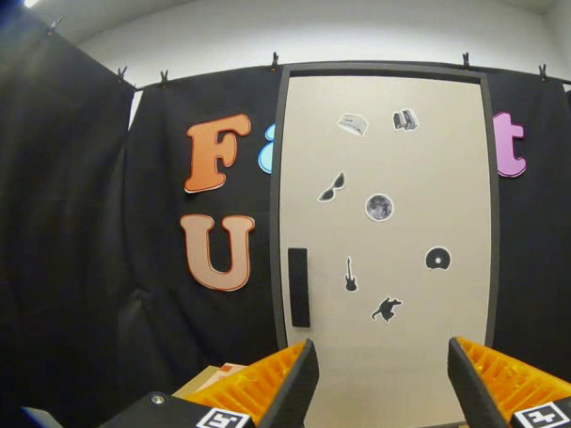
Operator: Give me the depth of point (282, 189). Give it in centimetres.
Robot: 47.4
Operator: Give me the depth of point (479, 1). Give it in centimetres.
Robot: 134.7
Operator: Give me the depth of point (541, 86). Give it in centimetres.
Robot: 97.9
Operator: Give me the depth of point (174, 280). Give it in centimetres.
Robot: 121.4
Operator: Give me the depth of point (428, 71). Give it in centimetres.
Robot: 43.2
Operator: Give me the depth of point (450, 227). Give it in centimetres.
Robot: 41.0
